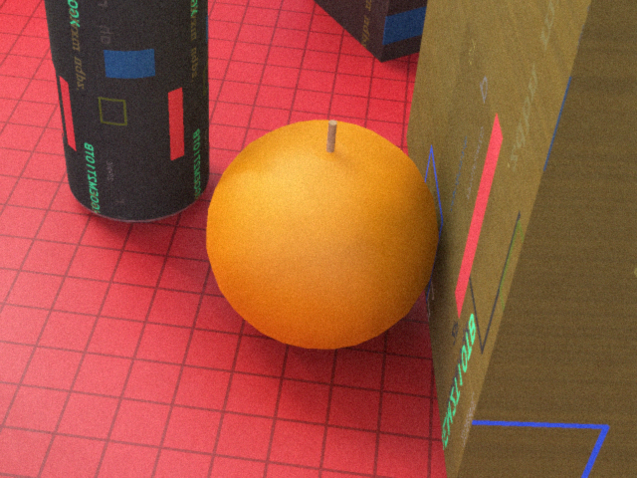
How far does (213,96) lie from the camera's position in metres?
0.433

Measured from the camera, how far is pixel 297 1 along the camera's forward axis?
0.496m

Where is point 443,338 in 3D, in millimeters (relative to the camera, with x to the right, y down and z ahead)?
(39, 31, 315)

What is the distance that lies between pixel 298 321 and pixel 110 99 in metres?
0.098

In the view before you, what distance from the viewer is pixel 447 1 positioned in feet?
1.094

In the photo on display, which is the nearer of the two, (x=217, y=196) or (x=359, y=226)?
(x=359, y=226)

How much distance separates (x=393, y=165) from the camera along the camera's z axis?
0.997ft

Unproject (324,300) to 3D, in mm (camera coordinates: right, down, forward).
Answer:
(2, 18, 293)

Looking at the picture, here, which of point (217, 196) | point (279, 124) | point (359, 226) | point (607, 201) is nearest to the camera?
point (607, 201)

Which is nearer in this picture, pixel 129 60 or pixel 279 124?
pixel 129 60

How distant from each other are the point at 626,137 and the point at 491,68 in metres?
0.066

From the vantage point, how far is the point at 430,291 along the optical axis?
1.124ft

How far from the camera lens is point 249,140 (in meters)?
0.412

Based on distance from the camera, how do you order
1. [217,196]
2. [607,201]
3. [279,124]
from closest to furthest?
[607,201], [217,196], [279,124]

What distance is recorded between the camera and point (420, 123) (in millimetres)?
382

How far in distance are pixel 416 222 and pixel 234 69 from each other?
7.00 inches

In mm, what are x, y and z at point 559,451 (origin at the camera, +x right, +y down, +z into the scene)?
(66, 58, 277)

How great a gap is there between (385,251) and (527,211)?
0.254ft

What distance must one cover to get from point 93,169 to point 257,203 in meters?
0.086

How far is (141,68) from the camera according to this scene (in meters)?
0.322

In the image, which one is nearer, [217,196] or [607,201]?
[607,201]

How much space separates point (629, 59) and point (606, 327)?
0.250 ft

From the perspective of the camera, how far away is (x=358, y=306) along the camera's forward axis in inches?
11.63
